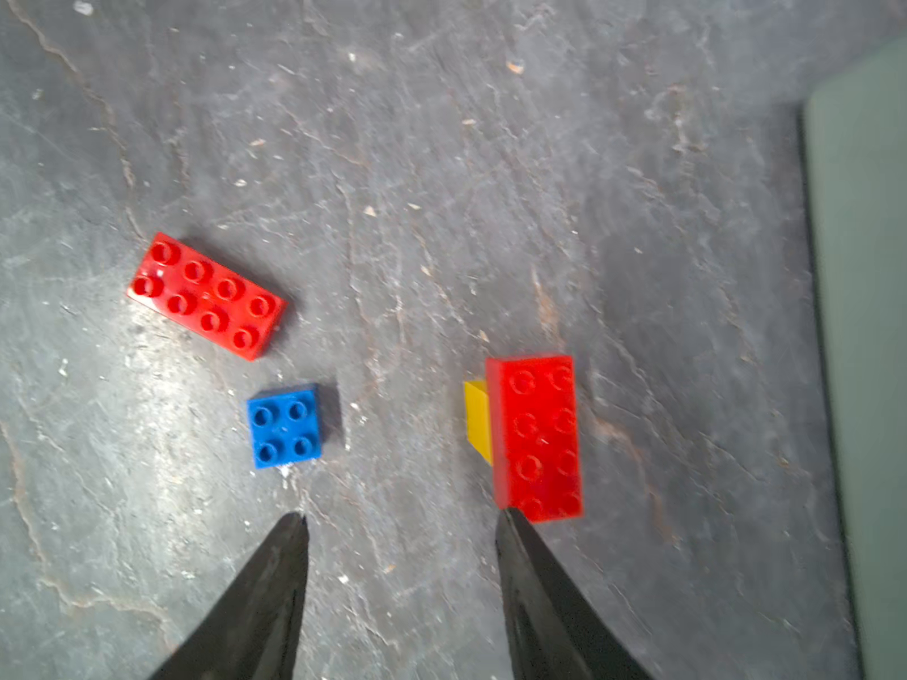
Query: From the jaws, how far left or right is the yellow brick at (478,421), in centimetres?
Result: Right: 3.8 centimetres
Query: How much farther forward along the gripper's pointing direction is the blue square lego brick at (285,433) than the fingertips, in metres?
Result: Roughly 0.080 metres
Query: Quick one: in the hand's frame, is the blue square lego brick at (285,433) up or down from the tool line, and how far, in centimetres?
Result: Down: 3.5 centimetres
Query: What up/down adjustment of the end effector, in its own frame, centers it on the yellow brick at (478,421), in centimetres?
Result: Down: 3.7 centimetres
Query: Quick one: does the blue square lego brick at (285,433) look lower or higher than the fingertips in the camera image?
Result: Higher
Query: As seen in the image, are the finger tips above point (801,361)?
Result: No
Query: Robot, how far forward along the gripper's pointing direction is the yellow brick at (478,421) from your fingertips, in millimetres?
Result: Roughly 91 millimetres
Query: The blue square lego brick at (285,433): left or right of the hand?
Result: Left
